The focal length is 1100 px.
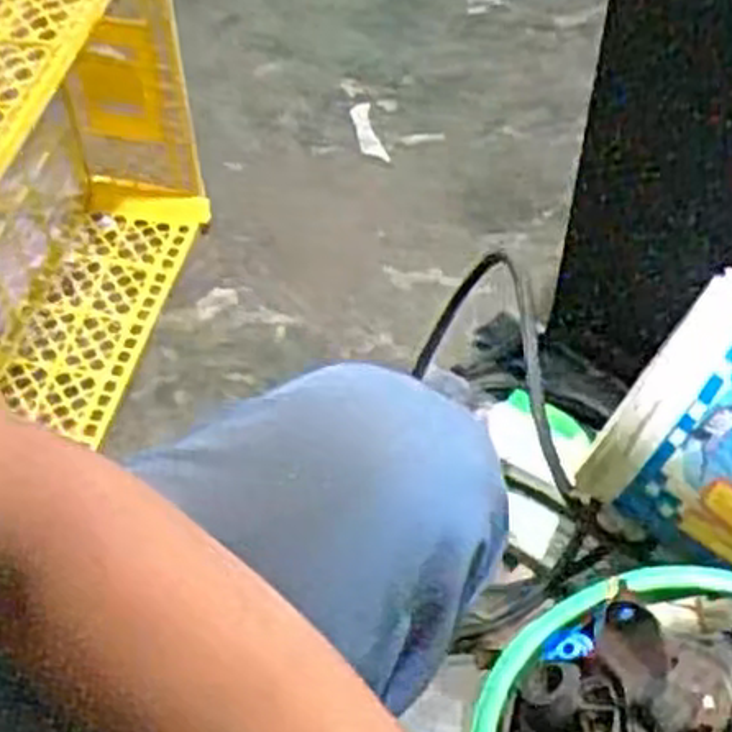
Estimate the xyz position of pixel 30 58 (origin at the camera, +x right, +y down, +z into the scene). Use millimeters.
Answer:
(-247, -220, 845)

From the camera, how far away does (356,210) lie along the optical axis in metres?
1.201

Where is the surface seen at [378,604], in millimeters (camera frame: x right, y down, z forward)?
(5, 98, 442)

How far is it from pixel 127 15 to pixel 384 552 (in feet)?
2.308

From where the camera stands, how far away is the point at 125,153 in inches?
44.18

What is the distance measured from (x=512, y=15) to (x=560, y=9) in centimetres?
5.6

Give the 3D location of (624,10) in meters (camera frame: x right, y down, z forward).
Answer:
(0.177, -0.239, 0.816)

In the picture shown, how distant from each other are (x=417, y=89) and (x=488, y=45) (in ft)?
0.346

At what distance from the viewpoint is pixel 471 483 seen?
457 mm

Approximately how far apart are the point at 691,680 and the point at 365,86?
0.864 m

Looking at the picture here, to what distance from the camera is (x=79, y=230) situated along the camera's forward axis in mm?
1139

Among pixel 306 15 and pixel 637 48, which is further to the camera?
pixel 306 15

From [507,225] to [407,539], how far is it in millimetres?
754

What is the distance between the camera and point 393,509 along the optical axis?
45.1 cm

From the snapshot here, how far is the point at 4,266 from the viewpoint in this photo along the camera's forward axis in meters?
1.088

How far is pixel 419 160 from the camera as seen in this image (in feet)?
4.077

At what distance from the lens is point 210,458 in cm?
44.9

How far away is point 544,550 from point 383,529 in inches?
19.87

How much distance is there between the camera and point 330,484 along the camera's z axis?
1.485 ft
